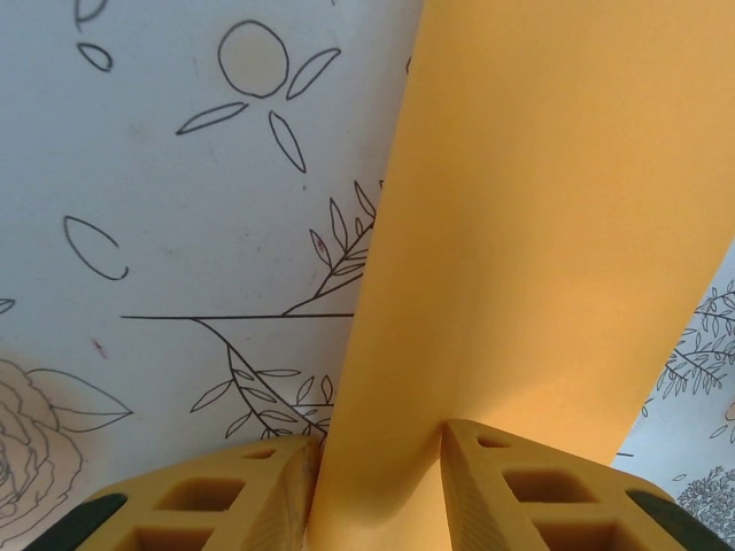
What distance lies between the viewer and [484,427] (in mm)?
85

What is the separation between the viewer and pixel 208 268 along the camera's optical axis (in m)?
0.07

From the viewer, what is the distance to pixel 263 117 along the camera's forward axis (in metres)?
0.06

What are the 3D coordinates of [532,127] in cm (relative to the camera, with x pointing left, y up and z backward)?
(-2.8, 2.4, -7.4)

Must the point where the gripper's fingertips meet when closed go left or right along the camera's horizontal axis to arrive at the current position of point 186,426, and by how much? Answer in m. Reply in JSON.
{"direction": "left", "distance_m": 0.033}

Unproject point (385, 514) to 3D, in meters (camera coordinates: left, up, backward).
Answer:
(-0.005, -0.050, -0.094)

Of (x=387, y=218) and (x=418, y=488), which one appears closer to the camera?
(x=387, y=218)

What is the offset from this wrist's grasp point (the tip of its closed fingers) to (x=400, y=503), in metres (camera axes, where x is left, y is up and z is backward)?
(-0.006, -0.013, -0.002)

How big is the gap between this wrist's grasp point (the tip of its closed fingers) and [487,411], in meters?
0.03

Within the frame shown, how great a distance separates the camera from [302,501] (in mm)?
90

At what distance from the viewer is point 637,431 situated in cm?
12.7

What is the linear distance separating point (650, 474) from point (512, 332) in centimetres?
9.2

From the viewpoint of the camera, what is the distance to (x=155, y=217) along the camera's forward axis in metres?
0.06

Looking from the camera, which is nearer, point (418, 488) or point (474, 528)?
point (474, 528)

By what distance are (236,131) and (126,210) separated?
19 mm

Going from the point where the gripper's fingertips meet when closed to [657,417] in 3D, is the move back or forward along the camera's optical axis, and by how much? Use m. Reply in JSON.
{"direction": "forward", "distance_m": 0.034}

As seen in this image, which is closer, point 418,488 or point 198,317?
point 198,317

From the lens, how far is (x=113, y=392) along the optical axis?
72 millimetres

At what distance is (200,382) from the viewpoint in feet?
0.25

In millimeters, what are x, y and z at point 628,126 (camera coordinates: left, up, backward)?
(-48, 27, -81)

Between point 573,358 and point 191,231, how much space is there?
8.6 centimetres

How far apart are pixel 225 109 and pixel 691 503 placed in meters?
0.20

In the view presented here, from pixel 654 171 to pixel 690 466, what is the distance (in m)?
0.11

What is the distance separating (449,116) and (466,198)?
1.4cm

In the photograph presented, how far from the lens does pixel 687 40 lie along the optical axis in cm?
7.8
